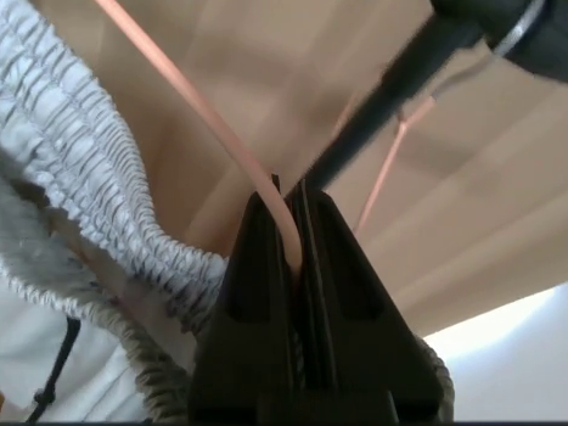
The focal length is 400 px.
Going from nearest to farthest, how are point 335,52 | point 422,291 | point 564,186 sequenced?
point 335,52
point 564,186
point 422,291

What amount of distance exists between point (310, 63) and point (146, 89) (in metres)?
0.247

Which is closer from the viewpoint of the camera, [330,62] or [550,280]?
[330,62]

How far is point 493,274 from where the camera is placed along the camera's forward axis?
37.53 inches

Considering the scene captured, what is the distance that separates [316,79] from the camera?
0.593m

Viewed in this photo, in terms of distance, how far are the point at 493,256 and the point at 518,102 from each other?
0.397m

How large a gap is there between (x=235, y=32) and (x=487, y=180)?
543 mm

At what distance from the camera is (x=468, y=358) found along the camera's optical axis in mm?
969

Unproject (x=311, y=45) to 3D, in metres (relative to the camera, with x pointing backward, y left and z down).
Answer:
(-0.546, -0.039, -0.230)

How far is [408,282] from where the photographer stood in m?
1.040

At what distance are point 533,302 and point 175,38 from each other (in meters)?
0.880

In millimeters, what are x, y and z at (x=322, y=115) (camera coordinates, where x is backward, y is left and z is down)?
(-640, -63, -157)

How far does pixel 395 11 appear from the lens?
1.708ft

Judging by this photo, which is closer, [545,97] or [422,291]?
[545,97]

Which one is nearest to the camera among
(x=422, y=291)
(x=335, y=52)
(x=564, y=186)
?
(x=335, y=52)

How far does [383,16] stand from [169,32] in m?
0.283

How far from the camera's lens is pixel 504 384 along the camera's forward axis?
34.78 inches

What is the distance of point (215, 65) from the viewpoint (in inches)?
22.11

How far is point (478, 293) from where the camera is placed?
100.3cm

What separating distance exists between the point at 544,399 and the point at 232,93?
840 millimetres

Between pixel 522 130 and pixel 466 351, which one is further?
pixel 466 351

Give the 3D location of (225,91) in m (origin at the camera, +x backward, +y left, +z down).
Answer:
(-0.601, 0.089, -0.185)

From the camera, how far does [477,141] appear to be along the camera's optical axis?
2.314ft
